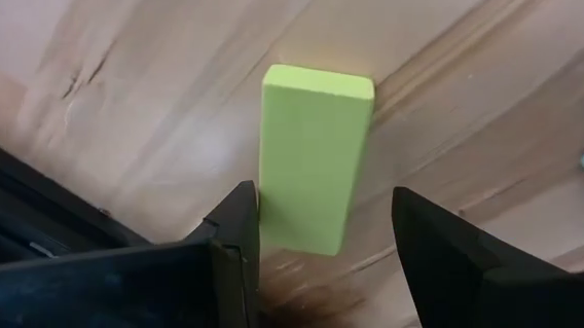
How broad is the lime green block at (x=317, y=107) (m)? Roughly 0.03 meters
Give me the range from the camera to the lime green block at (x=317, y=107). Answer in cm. Roughly 9 centimeters
